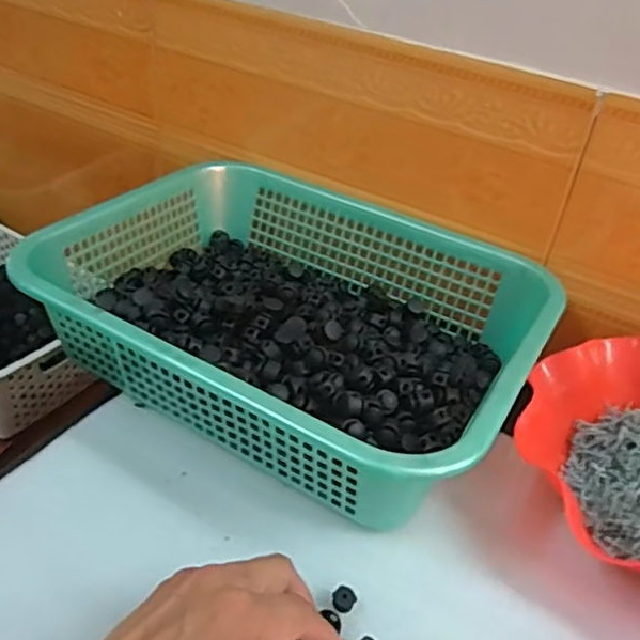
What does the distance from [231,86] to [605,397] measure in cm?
46.3

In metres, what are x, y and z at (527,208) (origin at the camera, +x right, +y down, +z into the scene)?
(0.182, -0.098, 0.580)

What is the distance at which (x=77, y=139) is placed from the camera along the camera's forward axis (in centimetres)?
129.0

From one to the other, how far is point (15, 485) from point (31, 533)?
0.037 metres

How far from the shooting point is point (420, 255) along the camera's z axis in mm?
641

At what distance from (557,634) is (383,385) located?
0.184 metres

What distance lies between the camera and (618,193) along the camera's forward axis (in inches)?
21.05

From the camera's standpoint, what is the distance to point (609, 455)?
0.506 meters

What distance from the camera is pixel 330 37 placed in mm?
593

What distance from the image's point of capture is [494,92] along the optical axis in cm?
54.6

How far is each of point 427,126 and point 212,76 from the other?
243 mm

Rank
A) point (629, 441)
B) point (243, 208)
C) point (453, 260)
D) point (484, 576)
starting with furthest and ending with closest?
point (243, 208) → point (453, 260) → point (629, 441) → point (484, 576)

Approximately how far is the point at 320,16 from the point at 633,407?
431mm

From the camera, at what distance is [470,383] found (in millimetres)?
514

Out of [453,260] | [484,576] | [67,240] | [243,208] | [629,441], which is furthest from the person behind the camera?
[243,208]

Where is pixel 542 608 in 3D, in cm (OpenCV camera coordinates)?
(13.9, 18.0, 42.6)

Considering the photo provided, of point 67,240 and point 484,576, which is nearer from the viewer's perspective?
point 484,576

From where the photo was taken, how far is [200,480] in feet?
1.587

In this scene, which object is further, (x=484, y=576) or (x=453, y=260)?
(x=453, y=260)

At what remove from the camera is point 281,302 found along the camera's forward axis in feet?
1.836

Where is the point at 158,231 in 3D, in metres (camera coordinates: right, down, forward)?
(-0.159, -0.088, 0.651)

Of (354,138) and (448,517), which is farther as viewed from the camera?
(354,138)

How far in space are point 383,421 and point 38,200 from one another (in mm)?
788
